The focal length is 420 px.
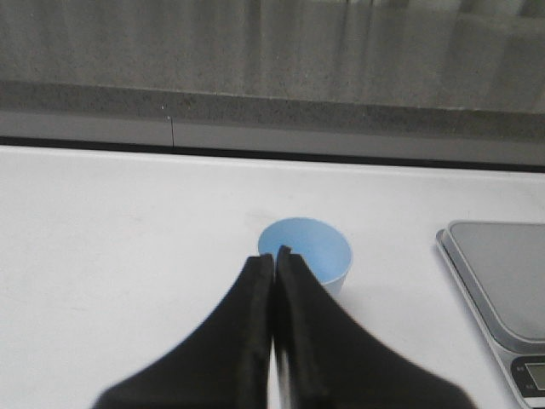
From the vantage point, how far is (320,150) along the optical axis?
0.58 metres

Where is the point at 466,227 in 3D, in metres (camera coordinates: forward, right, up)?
(0.435, 0.200, -0.043)

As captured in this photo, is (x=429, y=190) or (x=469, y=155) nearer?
(x=429, y=190)

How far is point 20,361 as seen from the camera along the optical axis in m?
0.32

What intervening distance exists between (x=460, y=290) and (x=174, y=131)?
387 mm

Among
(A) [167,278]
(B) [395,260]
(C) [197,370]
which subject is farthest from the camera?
(B) [395,260]

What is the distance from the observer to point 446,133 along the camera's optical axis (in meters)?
0.56

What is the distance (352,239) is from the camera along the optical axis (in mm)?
460

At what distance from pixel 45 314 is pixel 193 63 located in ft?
1.25

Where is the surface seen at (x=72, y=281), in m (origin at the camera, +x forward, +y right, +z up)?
(0.384, -0.183, -0.088)

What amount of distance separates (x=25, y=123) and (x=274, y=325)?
552 mm

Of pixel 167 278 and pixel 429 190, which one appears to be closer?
pixel 167 278

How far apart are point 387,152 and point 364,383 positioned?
0.55 meters

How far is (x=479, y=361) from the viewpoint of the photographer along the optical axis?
1.143 ft

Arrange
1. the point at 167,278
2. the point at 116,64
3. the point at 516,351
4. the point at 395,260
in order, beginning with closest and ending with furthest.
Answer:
the point at 516,351 < the point at 167,278 < the point at 395,260 < the point at 116,64

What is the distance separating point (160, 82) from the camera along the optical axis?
531 mm

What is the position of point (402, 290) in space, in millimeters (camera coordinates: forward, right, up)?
(407, 125, -101)

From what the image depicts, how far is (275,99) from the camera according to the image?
1.713 feet

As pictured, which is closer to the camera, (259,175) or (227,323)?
(227,323)

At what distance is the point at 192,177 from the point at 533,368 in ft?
1.31

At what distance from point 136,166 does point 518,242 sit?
44.4 centimetres

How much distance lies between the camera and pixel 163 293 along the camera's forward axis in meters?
0.38

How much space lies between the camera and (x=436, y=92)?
0.57m
